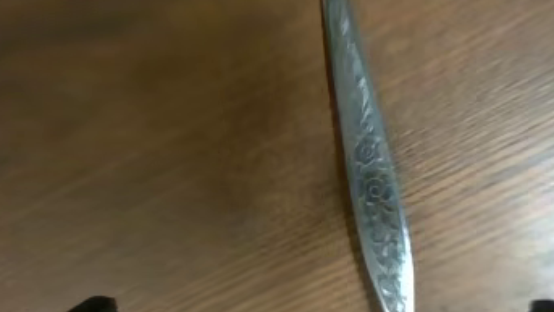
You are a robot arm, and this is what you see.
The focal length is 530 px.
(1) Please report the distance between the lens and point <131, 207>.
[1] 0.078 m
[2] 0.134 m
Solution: [2] 0.134 m
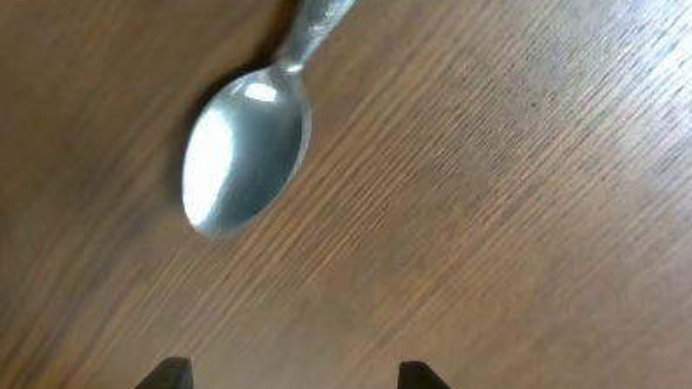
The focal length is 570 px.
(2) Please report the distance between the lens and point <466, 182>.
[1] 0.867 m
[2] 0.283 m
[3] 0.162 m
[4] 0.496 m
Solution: [3] 0.162 m
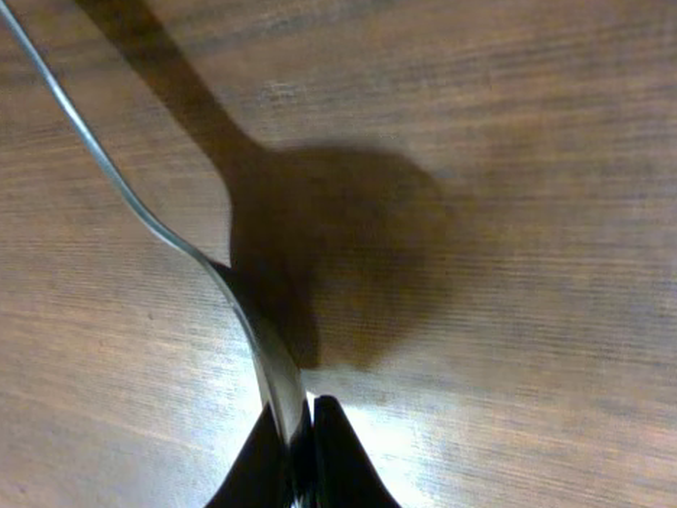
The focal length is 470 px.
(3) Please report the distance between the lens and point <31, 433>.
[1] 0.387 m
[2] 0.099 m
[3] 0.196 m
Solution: [3] 0.196 m
